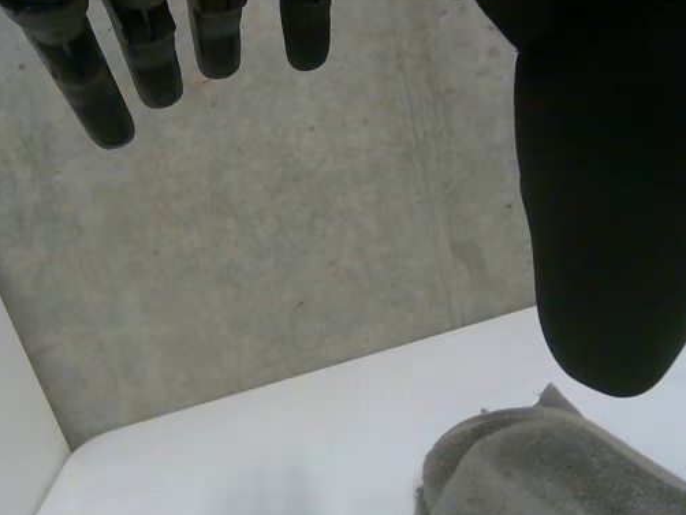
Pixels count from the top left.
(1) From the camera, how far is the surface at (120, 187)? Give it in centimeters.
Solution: 65.6 centimeters
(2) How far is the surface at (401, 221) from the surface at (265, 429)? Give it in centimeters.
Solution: 31.8 centimeters
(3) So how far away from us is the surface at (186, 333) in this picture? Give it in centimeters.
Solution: 71.1 centimeters
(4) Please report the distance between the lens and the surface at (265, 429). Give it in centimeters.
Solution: 62.4 centimeters
